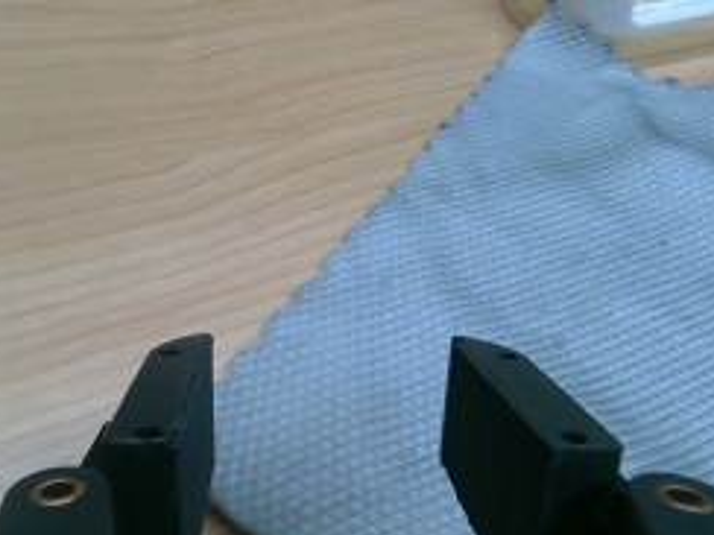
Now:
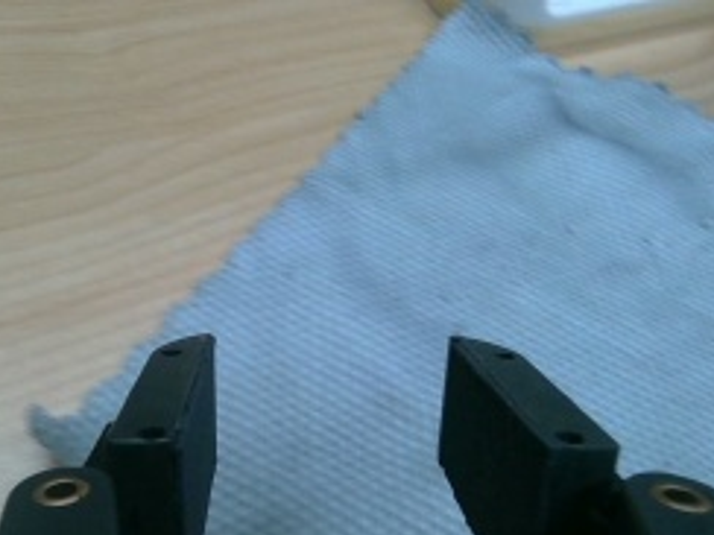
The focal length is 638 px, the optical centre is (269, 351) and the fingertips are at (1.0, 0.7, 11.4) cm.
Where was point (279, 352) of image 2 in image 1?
[380, 361]
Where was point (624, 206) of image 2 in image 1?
out of view
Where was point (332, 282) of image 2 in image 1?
[427, 291]
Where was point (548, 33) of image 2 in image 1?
[631, 42]
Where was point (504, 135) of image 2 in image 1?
[590, 145]
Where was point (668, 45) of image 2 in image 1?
out of view
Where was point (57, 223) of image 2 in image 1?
[154, 229]
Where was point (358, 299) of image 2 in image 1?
[455, 309]
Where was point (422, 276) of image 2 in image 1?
[518, 287]
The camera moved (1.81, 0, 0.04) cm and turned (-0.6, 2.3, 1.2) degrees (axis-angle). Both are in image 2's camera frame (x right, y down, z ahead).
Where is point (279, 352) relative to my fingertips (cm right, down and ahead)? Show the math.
In image 1: (380, 361)
Lens distortion: small
Without the rotation = (380, 361) rotated by (0.6, -2.3, -1.2) degrees = (354, 352)
Parallax in x = 354 - 279 = 75 px
Pixels from centre = 354 - 269 = 85 px
Depth = (focal length * move right - pixels from centre * move ahead) / parallax = (638 * 1.81 - 85 * 0.04) / 75 = (1154.78 - 3.4) / 75 = 1151.38 / 75 = 15.4 cm
Right of the camera = (x - centre x) * depth / focal length = (279 - 269) * 15.4 / 638 = 0.2 cm
Down from the camera = (y - centre y) * depth / focal length = (352 - 351) * 15.4 / 638 = 0.0 cm
From the fingertips = (right, down, depth) - fingertips = (0.2, 0.0, 15.4) - (1.0, 0.7, 11.4) = (-0.8, -0.7, 4.0) cm
Between the fingers? no
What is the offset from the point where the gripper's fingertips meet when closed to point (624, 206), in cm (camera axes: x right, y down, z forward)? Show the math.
In image 1: out of view, so can't triangulate
Depth: about 20.0 cm
Right of the camera = (x - centre x) * depth / focal length = (624 - 269) * 20.0 / 638 = 11.1 cm
Down from the camera = (y - centre y) * depth / focal length = (206 - 351) * 20.0 / 638 = -4.5 cm
From the fingertips = (right, down, depth) - fingertips = (11.1, -4.5, 20.0) - (1.0, 0.7, 11.4) = (10.1, -5.2, 8.6) cm
Between the fingers? no
